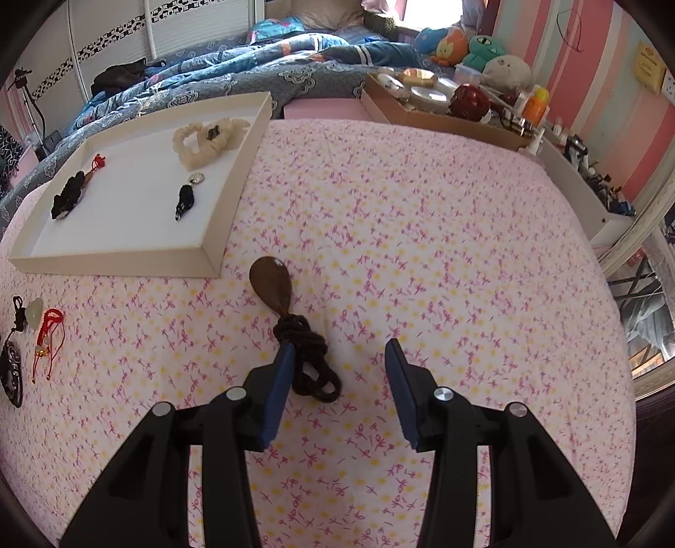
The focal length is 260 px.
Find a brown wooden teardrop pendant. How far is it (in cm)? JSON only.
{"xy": [268, 275], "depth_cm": 15.2}
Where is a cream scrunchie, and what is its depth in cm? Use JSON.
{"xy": [230, 135], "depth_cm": 21.2}
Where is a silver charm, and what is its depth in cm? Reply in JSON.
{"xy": [198, 178], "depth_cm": 19.9}
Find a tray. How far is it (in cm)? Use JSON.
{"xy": [122, 229], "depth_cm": 17.0}
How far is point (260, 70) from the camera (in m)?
0.479
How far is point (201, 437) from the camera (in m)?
0.063
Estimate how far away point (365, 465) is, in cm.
10.8
